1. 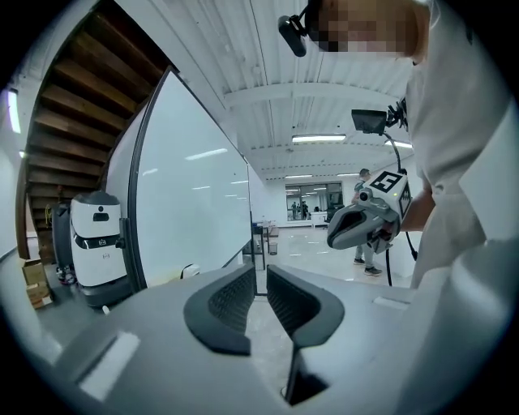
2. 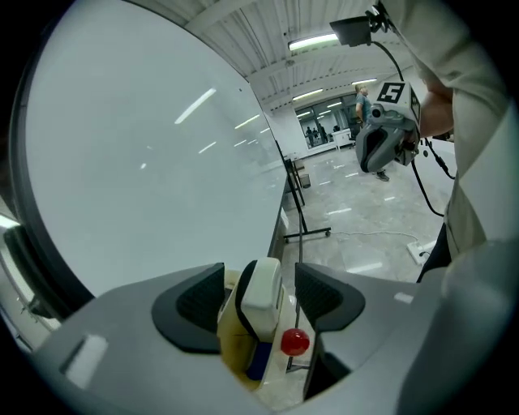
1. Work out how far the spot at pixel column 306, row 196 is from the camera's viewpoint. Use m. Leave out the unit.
2.38
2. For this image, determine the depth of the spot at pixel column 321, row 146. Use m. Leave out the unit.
4.35
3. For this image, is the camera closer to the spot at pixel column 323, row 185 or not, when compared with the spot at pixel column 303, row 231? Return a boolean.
False
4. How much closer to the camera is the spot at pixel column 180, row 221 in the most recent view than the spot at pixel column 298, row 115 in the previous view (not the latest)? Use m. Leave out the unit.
1.83
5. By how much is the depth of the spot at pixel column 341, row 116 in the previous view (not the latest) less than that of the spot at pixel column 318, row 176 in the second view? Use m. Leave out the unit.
1.08
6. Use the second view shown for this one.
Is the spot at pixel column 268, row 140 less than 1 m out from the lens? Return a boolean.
True
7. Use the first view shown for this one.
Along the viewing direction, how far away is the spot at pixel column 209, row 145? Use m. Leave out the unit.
0.62
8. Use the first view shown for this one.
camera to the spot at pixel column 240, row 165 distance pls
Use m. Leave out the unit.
1.16
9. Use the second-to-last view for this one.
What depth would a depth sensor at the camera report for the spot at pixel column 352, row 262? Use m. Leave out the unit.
2.06
